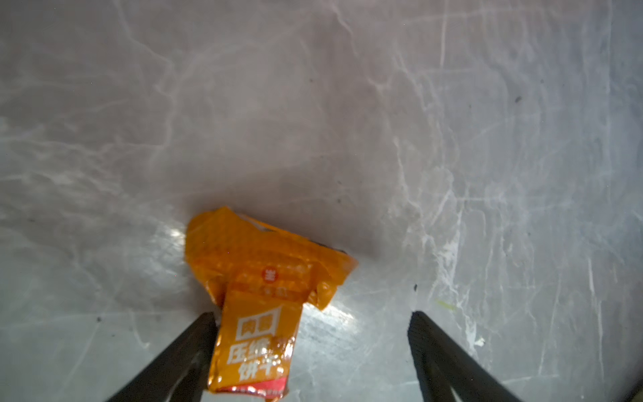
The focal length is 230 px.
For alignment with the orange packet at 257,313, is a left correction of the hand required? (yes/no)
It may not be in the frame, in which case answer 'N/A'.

yes

